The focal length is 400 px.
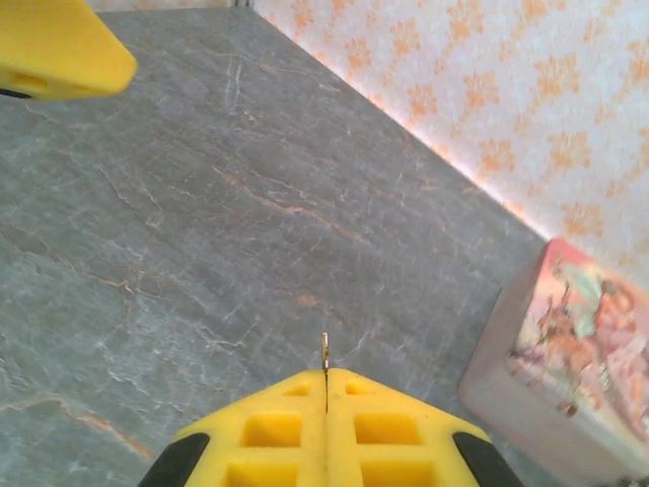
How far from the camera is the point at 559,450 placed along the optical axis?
298 millimetres

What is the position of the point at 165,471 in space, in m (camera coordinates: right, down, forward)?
(-0.023, 0.032, 0.055)

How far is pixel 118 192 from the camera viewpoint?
377 millimetres

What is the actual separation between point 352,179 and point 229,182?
0.501 feet

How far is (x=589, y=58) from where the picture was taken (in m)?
0.453

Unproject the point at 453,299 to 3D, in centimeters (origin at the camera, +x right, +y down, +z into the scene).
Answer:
(13.1, 6.2, 41.4)

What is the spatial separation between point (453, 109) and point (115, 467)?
57.5cm

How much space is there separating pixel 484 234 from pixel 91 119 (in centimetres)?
47.9

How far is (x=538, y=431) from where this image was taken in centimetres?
30.0

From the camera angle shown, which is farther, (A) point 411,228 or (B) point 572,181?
(B) point 572,181

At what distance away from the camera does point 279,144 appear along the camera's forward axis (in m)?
0.497

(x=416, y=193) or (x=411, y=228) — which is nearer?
(x=411, y=228)

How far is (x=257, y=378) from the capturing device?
0.302m

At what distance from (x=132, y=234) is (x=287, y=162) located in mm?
200

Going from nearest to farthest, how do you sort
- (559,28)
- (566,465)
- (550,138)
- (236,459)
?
(236,459) → (566,465) → (559,28) → (550,138)

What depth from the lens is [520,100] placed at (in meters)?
0.520

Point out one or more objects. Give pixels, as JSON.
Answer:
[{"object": "key", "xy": [325, 353]}]

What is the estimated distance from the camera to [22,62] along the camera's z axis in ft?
0.400
